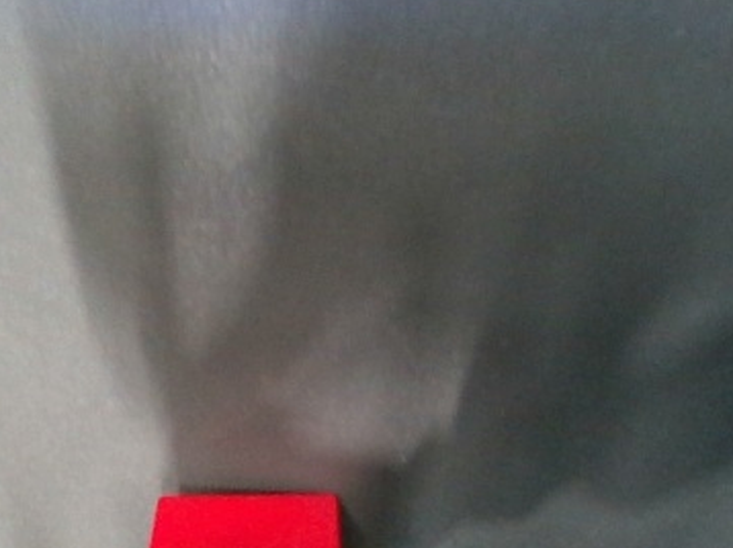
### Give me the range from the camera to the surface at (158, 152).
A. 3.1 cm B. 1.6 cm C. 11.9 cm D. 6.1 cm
C

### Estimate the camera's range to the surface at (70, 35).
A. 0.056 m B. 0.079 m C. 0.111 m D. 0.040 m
C

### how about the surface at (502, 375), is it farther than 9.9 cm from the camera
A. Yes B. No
A

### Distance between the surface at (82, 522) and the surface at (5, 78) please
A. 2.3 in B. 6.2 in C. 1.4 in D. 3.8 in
D

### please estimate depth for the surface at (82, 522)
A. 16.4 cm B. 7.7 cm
A

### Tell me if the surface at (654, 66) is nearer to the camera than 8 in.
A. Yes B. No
A

